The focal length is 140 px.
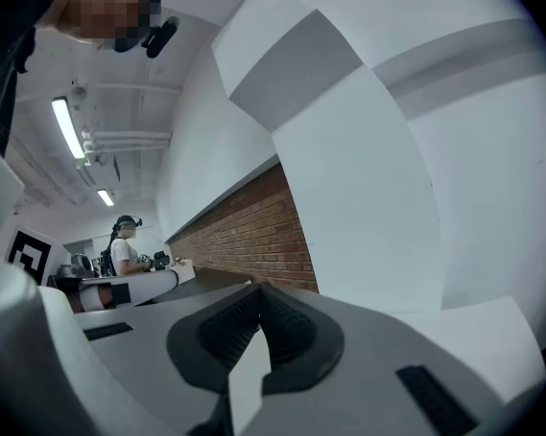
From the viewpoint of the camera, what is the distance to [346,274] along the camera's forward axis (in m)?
0.43

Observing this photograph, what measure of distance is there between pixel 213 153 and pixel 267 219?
2.025ft

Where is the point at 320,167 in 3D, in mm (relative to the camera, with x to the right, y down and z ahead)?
(150, -155, 425)

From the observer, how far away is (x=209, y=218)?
147.7 cm

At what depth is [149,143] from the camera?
5.362ft

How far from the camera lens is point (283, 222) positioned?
810 millimetres

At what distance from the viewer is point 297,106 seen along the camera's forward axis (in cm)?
41.2

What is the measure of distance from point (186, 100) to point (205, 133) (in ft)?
2.78

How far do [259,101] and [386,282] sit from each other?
701 millimetres

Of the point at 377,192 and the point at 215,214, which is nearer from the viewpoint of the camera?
the point at 377,192

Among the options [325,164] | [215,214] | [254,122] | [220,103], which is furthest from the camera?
[215,214]

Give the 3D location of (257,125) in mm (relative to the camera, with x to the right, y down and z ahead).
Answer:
(-69, -450, 621)

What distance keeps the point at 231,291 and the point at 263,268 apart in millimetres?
969

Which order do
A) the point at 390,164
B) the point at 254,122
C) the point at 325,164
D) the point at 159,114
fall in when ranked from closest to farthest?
1. the point at 390,164
2. the point at 325,164
3. the point at 254,122
4. the point at 159,114

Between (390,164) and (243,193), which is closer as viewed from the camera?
(390,164)

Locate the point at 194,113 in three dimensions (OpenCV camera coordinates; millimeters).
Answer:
(-750, -1015, 1090)

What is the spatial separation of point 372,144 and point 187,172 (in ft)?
5.26

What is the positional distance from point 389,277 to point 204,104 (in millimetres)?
1542

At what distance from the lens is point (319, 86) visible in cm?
34.3

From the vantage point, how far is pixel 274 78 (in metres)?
0.34

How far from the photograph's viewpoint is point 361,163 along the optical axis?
347 millimetres

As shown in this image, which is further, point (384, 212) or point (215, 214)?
point (215, 214)

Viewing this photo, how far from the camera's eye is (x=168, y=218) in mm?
2613
